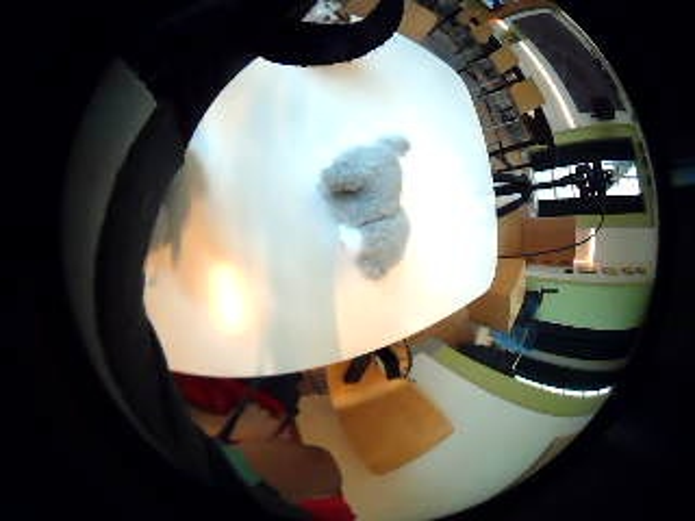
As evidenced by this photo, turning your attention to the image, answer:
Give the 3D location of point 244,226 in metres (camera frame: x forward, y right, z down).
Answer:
(0.155, -0.117, -0.025)

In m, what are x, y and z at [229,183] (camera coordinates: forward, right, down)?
(0.143, -0.136, -0.073)

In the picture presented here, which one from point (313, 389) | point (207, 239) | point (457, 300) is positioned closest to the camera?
point (207, 239)

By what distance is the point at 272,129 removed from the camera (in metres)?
0.152

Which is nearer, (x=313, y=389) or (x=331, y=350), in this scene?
(x=331, y=350)

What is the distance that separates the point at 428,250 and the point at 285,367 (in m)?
0.275

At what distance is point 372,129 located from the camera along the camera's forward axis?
0.646 feet

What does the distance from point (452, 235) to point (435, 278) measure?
0.295 ft

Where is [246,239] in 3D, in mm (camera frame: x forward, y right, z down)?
(157, -115, -11)

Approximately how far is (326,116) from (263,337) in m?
0.291

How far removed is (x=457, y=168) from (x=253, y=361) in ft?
1.562

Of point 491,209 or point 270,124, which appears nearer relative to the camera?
point 270,124

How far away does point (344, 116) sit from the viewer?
18.1 cm

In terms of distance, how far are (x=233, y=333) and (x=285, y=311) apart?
0.244ft

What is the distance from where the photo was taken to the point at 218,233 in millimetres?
144

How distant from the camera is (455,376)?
0.713 m

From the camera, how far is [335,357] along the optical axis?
0.205 m

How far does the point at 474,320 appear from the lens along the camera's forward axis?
1.475 metres

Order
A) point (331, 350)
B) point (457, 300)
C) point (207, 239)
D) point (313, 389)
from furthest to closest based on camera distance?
point (313, 389) → point (457, 300) → point (331, 350) → point (207, 239)

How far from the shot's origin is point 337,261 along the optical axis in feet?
0.640

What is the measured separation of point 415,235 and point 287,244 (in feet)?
0.586

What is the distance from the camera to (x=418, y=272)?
0.246 metres

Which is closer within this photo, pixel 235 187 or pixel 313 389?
pixel 235 187
